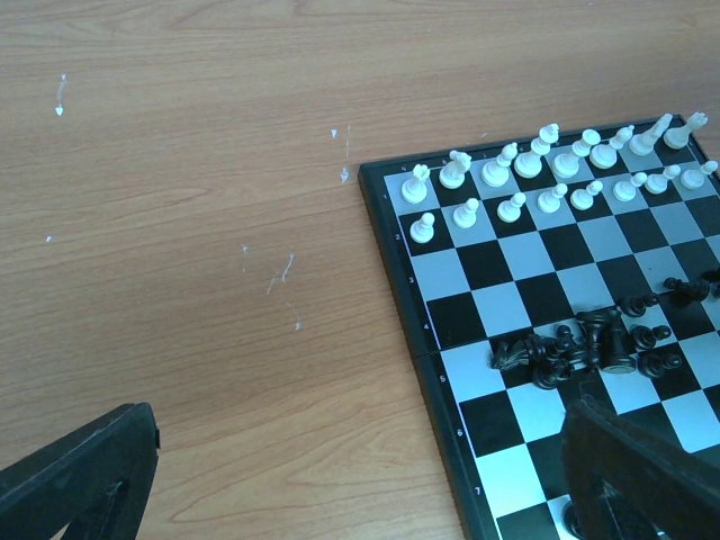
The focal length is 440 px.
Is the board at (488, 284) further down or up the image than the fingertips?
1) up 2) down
1
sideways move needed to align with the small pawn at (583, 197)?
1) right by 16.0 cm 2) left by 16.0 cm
1
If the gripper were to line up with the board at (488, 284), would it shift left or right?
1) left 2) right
2
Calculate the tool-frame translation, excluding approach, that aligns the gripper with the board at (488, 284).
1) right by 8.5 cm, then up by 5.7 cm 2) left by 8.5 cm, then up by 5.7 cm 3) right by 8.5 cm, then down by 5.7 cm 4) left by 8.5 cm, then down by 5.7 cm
3
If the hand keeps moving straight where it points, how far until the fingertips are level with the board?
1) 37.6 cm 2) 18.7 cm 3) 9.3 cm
2
